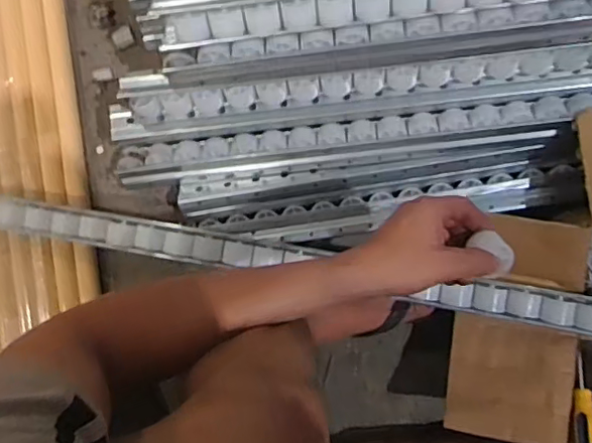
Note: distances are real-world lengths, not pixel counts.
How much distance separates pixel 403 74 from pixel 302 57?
114 millimetres

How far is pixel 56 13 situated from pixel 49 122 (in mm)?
140

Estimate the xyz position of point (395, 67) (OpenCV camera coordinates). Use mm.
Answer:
(107, -165, 621)

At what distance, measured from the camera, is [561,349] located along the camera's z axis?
667 mm

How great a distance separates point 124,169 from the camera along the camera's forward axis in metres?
0.73

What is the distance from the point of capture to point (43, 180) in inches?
29.79

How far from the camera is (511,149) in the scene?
68.8 centimetres

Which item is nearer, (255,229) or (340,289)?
(340,289)

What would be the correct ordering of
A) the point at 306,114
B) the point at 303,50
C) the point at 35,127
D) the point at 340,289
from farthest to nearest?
the point at 35,127 > the point at 306,114 > the point at 303,50 > the point at 340,289

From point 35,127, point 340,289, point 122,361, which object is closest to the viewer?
point 122,361

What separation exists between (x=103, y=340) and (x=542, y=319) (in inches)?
18.51

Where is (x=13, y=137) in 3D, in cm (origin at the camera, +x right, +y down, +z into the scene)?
(-36.7, -10.9, 75.8)

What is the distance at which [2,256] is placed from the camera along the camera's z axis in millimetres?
767

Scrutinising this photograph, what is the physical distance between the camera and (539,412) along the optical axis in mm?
653

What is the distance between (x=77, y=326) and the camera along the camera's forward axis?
0.40 meters

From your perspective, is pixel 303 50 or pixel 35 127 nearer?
pixel 303 50

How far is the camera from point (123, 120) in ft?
2.23

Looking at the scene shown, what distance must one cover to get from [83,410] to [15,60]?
0.60 m

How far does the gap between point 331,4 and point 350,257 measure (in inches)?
10.18

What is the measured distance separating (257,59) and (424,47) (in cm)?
17.3

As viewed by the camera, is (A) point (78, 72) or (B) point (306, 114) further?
(A) point (78, 72)

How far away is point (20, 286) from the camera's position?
0.77m

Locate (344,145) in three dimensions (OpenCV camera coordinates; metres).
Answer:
(0.058, -0.091, 0.692)
